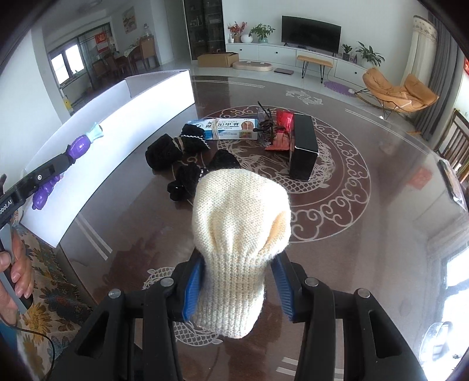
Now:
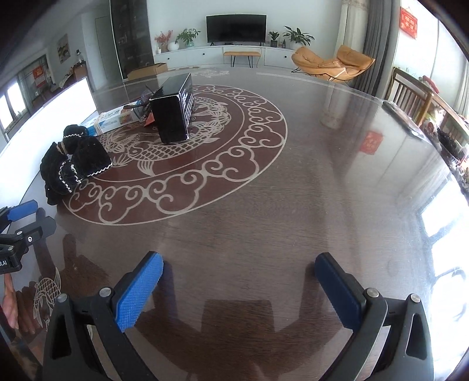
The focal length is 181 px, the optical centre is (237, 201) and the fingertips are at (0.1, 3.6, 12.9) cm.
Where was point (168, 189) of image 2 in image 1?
[299, 220]
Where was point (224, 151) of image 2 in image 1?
[333, 199]
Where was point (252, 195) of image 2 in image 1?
[348, 238]
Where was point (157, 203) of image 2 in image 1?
[292, 230]
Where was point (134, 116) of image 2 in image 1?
[256, 136]
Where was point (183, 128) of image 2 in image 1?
[309, 172]
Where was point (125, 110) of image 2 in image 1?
[246, 127]
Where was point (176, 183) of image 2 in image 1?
[304, 217]
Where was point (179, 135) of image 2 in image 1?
[304, 175]
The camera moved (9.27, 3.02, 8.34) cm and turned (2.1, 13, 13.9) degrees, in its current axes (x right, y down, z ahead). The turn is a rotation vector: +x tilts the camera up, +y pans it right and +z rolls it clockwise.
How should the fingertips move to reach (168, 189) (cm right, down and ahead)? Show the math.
In image 1: (299, 220)
Lens distortion: too large to triangulate
Depth ~ 15.0 cm
Right of the camera ~ -6.0 cm
Down from the camera ~ -1.1 cm
From the fingertips = (right, down, depth) - fingertips = (-6.0, -1.1, 15.0) - (0.1, 3.6, 12.9) = (-6.1, -4.7, 2.1) cm
Is that point where the fingertips would close? no
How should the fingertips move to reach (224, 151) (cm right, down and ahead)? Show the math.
In image 1: (333, 199)
Lens distortion: too large to triangulate
Depth ~ 17.8 cm
Right of the camera = (x - centre x) * depth / focal length = (224 - 237) * 17.8 / 181 = -1.3 cm
Down from the camera = (y - centre y) * depth / focal length = (151 - 201) * 17.8 / 181 = -4.9 cm
From the fingertips = (right, down, depth) - fingertips = (-1.3, -4.9, 17.8) - (0.1, 3.6, 12.9) = (-1.4, -8.5, 4.9) cm
Is that point where the fingertips would close? no
